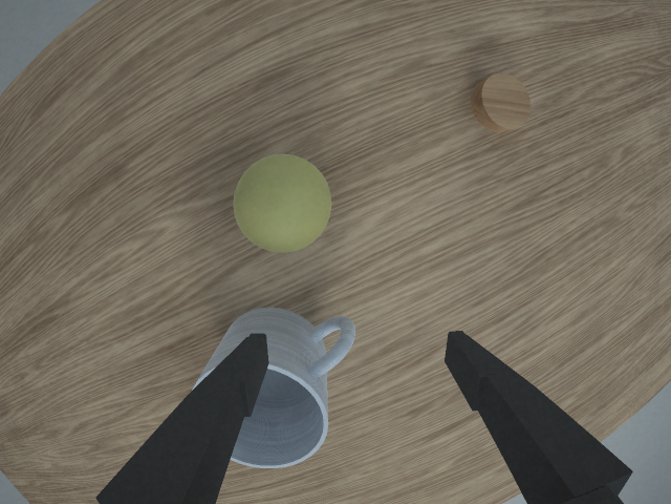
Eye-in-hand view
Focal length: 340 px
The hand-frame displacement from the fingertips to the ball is 0.04m left, 0.06m up and 0.06m forward.
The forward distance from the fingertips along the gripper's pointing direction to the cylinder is 0.12m.
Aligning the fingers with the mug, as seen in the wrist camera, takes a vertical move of 0.12m down.
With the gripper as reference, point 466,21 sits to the right.
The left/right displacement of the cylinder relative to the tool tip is 0.12m right.
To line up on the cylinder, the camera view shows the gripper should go up.
